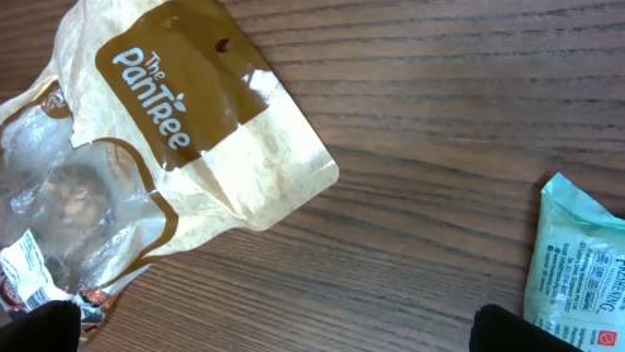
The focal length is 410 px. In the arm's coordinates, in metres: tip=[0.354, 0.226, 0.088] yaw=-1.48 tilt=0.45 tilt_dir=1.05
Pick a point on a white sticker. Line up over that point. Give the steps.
White sticker: pixel (20, 257)
Going straight down, the gripper lands at: (358, 217)
Offset right in the picture ≈ -0.187 m
Offset up in the picture ≈ -0.039 m
Picture right, in the arm's axes = (cos(yaw), sin(yaw)) = (cos(-1.48), sin(-1.48)) = (0.091, -0.996)
Picture up, in the arm's axes = (-sin(yaw), cos(yaw)) = (0.996, 0.091)
Move = offset right × picture right + offset up × picture up = -0.187 × (0.091, -0.996) + (-0.039) × (0.996, 0.091) = (-0.056, 0.183) m
Goal = tip + move = (0.354, 0.226) + (-0.056, 0.183) = (0.298, 0.409) m
Length of the move = √((-0.056)² + 0.183²) = 0.191 m
Lined up before the move (within 0.02 m)? 0.191 ≥ 0.02, so no
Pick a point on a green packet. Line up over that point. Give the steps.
Green packet: pixel (605, 288)
Going straight down, the gripper lands at: (358, 217)
Offset right in the picture ≈ 0.085 m
Offset up in the picture ≈ -0.007 m
Picture right, in the arm's axes = (cos(yaw), sin(yaw)) = (cos(-1.48), sin(-1.48)) = (0.091, -0.996)
Picture up, in the arm's axes = (-sin(yaw), cos(yaw)) = (0.996, 0.091)
Move = offset right × picture right + offset up × picture up = 0.085 × (0.091, -0.996) + (-0.007) × (0.996, 0.091) = (0.001, -0.085) m
Goal = tip + move = (0.354, 0.226) + (0.001, -0.085) = (0.355, 0.141) m
Length of the move = √(0.001² + (-0.085)²) = 0.085 m
Lined up before the move (within 0.02 m)? 0.085 ≥ 0.02, so no
